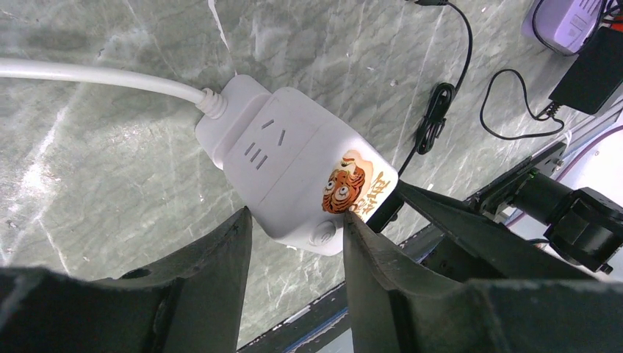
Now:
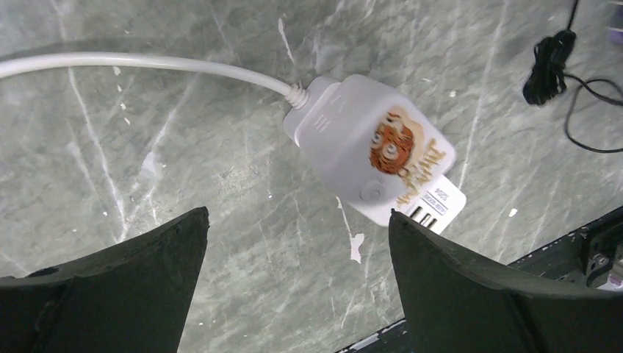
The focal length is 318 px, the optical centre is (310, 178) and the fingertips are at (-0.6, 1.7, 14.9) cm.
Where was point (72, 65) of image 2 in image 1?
out of view
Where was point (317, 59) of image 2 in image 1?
[256, 44]
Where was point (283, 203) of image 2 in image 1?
[216, 204]
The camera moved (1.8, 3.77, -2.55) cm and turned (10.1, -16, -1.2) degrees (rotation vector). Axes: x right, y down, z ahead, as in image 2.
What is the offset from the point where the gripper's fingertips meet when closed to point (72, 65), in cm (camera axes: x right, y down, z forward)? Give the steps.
Same point in image 1: out of view, so can't triangulate
Depth by eye ≈ 17.1 cm
Right of the camera ≈ -13.0 cm
Down from the camera ≈ -6.2 cm
Offset = (right, down, depth) - fingertips = (-13.0, -6.2, 17.1) - (-0.6, 1.7, 14.9) = (-12.4, -7.9, 2.2) cm
Is that point where the fingertips would close? no
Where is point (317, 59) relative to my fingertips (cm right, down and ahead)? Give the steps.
Same point in image 1: (256, 44)
Lens distortion: small
With the camera's turn undone = (256, 44) rotated by (-10.1, 16, 1.2) degrees = (348, 107)
Parallax in y = 107 - 59 = 48 px
Pixels from centre = 107 - 178 = -71 px
Depth = (focal length * move down - pixels from centre * move ahead) / parallax = (318 * 3.77 - (-71) * (-2.55)) / 48 = (1198.86 - 181.05) / 48 = 1017.81 / 48 = 21.2 cm
Right of the camera = (x - centre x) * depth / focal length = (317 - 310) * 21.2 / 318 = 0.5 cm
Down from the camera = (y - centre y) * depth / focal length = (59 - 178) * 21.2 / 318 = -7.9 cm
Offset = (right, down, depth) - fingertips = (0.5, -7.9, 21.2) - (-0.6, 1.7, 14.9) = (1.1, -9.6, 6.3) cm
Is that point where the fingertips would close? no
